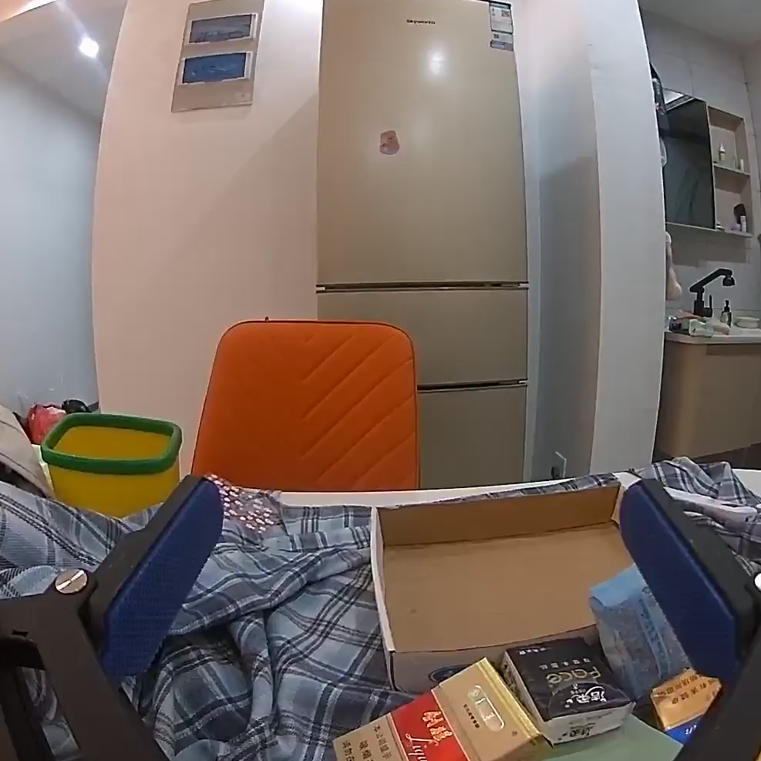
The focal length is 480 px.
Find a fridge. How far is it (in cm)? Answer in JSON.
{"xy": [421, 184], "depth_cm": 109.5}
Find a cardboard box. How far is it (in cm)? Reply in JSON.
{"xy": [477, 577], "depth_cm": 34.0}
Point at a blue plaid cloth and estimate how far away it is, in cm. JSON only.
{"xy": [271, 661], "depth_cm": 22.2}
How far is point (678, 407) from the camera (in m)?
1.385
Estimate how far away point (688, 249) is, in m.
1.746
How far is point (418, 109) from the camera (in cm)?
107.3
